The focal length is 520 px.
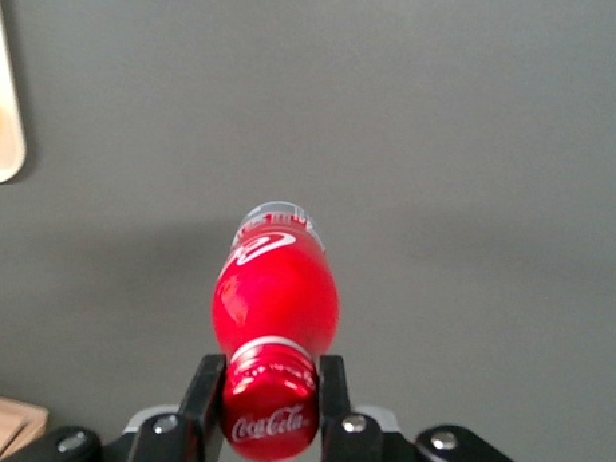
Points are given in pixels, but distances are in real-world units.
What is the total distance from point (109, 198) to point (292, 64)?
0.698ft

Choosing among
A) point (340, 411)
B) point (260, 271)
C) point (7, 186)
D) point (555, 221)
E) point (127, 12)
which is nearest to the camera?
point (340, 411)

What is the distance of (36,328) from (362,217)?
1.125 feet

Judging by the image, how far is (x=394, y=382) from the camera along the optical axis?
55.4 centimetres

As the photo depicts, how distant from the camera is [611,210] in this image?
512 mm

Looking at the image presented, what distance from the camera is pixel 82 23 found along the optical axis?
44.0 cm

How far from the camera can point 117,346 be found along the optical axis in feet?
1.719

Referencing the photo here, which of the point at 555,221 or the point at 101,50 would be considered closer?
the point at 101,50

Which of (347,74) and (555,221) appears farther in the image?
(555,221)

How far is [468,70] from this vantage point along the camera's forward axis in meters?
0.468

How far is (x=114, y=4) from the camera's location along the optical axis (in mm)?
437

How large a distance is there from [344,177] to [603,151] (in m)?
0.250

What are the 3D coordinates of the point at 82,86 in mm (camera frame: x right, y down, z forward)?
(-204, -131, 454)

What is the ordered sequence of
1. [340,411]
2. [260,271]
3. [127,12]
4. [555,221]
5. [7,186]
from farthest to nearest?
[555,221] → [7,186] → [127,12] → [260,271] → [340,411]

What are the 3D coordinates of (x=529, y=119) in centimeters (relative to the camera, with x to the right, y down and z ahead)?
(20.8, -10.5, 48.2)

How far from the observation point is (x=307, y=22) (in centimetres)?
45.0

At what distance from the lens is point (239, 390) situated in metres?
0.133

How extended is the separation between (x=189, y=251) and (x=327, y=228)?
136mm

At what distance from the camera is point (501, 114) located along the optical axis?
1.575ft

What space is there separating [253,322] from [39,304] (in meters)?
0.428

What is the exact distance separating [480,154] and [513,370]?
237 millimetres

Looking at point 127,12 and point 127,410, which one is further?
point 127,410

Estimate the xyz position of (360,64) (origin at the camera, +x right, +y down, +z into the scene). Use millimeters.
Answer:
(48, -151, 463)
